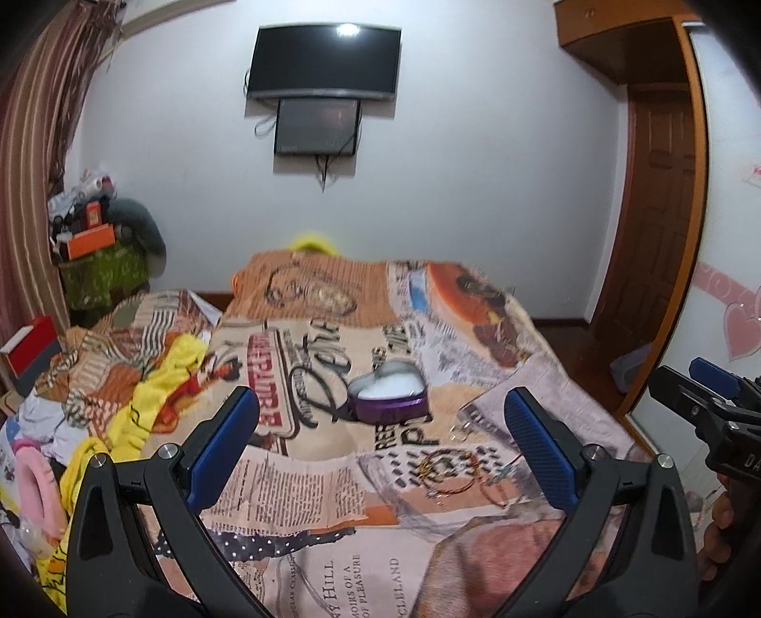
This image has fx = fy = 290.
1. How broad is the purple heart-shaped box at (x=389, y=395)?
~0.095 metres
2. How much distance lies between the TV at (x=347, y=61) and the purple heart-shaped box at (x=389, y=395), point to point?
~1.468 metres
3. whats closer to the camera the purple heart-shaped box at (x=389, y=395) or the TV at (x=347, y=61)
the purple heart-shaped box
